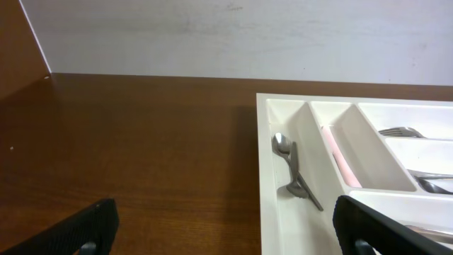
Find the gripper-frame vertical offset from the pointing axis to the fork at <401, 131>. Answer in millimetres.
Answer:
111 millimetres down.
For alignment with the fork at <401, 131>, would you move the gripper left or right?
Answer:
Right.
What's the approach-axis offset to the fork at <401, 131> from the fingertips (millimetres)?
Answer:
290 millimetres.
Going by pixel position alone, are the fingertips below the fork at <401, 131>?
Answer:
Yes.
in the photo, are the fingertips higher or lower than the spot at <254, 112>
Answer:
Lower.
